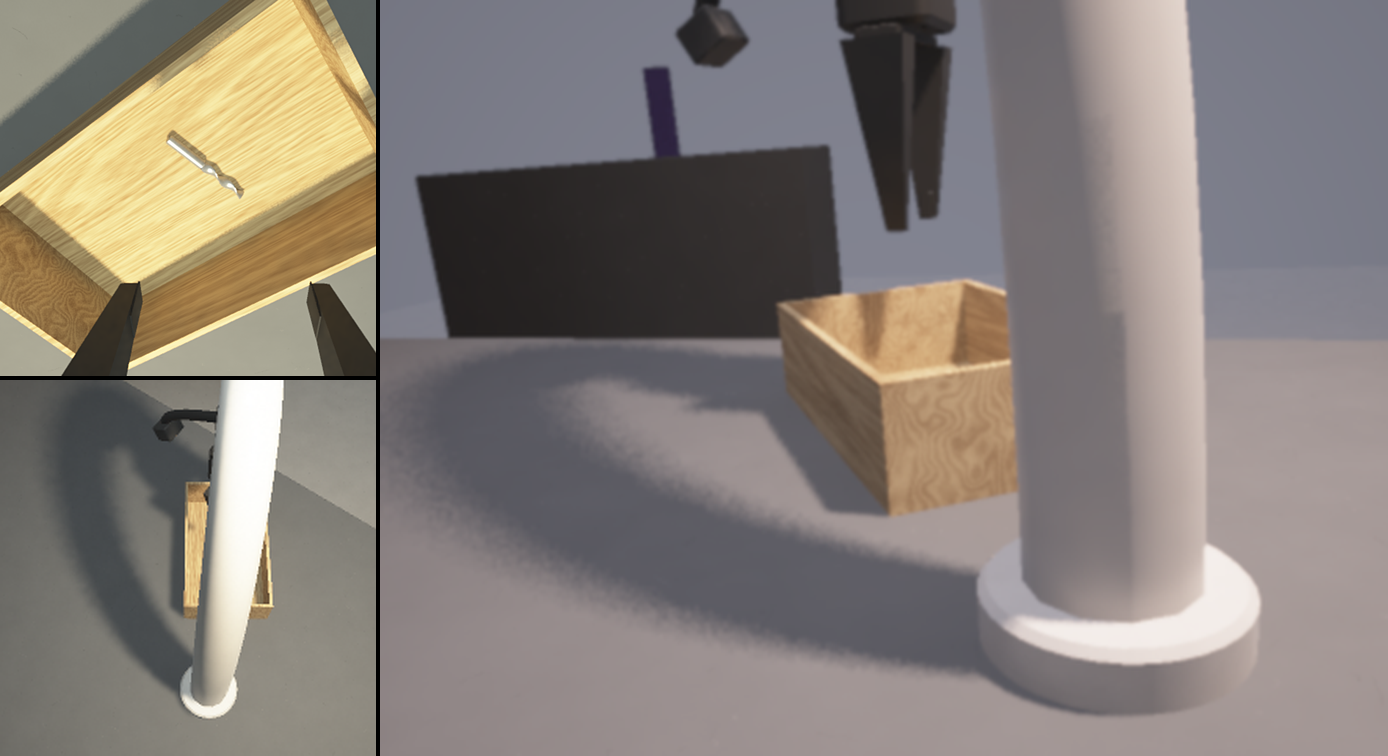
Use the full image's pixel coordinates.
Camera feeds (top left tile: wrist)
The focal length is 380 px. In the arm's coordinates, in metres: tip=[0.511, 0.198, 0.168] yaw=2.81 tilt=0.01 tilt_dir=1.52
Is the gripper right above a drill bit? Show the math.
Drill bit: at (202, 164)
Spot straight below the gripper: (222, 158)
Error right in the image ~ -0.013 m
Error up in the image ~ 0.000 m
Image right, in the arm's axes = (cos(yaw), sin(yaw)) = (cos(2.81), sin(2.81)) = (-0.946, 0.326)
Image up, in the arm's axes = (-sin(yaw), cos(yaw)) = (-0.326, -0.946)
Move = error right * image right + error up * image up = -0.013 * (-0.946, 0.326) + 0.000 * (-0.326, -0.946) = (0.012, -0.004) m
Target = tip + move = (0.511, 0.198) + (0.012, -0.004) = (0.523, 0.194) m
Distance to move = sqrt(0.012**2 + (-0.004)**2) = 0.013 m
Lined up (within 0.02 m)? 0.013 < 0.02, so yes
